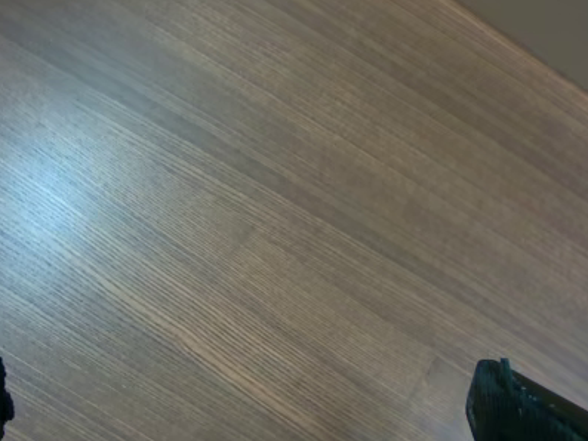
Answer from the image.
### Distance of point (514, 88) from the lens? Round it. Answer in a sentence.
Its depth is about 45 cm.

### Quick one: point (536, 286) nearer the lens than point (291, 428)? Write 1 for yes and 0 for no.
0

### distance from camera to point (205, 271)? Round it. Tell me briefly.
34 cm or so.

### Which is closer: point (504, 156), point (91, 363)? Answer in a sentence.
Point (91, 363) is the nearer one.

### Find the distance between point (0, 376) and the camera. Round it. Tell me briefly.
9 cm, roughly.

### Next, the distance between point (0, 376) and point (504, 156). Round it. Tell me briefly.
roughly 42 cm

